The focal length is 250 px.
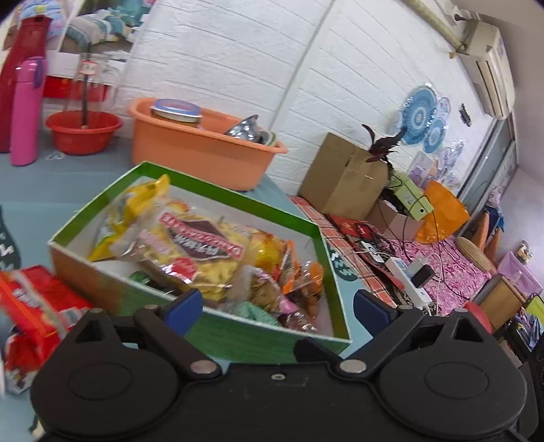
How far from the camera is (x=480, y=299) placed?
1.81 m

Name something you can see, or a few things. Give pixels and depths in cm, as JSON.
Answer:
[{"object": "green box", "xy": [237, 334], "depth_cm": 18.5}]

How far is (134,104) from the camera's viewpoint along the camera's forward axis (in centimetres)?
38.0

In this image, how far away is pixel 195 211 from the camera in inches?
9.09

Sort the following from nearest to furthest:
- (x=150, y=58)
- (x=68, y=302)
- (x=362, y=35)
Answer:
(x=68, y=302)
(x=150, y=58)
(x=362, y=35)

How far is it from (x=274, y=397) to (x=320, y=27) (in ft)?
2.63

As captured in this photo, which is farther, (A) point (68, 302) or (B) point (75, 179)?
(B) point (75, 179)

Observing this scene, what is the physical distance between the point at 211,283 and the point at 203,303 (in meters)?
0.02

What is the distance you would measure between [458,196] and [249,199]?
6.645 feet

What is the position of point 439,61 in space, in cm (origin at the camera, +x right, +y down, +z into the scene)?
(72.9, -77.7, 77.8)

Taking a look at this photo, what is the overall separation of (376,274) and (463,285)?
70.4 cm

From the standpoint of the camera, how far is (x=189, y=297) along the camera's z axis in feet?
0.38

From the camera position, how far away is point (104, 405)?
0.123 feet

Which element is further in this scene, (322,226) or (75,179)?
(322,226)

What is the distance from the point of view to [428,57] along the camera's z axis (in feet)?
2.44

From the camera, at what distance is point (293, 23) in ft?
1.69

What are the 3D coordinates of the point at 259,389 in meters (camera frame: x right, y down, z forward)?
(-0.005, 0.038, 0.053)

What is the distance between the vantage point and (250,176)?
19.41 inches
